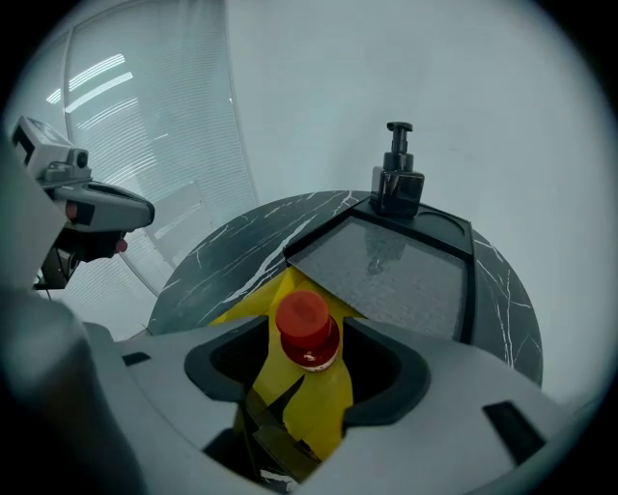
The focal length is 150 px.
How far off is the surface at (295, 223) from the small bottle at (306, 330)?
31.6 centimetres
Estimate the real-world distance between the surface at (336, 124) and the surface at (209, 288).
It comes to 74.2 centimetres.
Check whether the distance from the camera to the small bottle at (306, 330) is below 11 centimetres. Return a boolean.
True
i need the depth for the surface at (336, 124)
It's roughly 52.7 centimetres from the lens.
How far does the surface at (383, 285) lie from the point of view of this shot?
13.7 centimetres or so.
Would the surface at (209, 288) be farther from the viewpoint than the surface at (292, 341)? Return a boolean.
True
